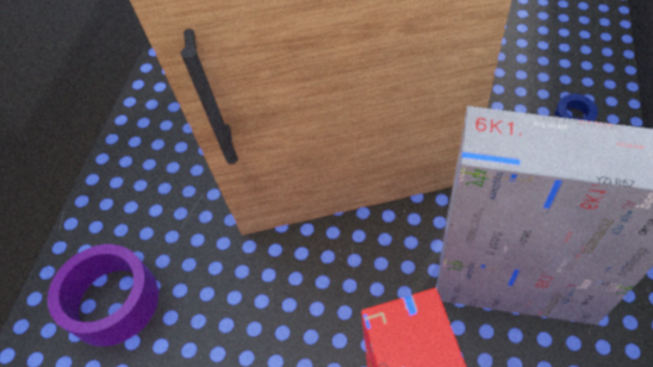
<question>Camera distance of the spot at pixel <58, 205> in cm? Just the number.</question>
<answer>118.9</answer>
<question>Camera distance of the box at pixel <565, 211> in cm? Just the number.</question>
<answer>44.4</answer>
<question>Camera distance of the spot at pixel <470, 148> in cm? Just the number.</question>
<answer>42.5</answer>
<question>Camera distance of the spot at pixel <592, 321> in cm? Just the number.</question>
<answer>62.4</answer>
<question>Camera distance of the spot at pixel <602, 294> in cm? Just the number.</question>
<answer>56.1</answer>
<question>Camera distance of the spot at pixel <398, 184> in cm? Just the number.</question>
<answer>70.1</answer>
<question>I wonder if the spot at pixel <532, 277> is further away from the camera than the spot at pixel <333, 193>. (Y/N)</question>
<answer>N</answer>
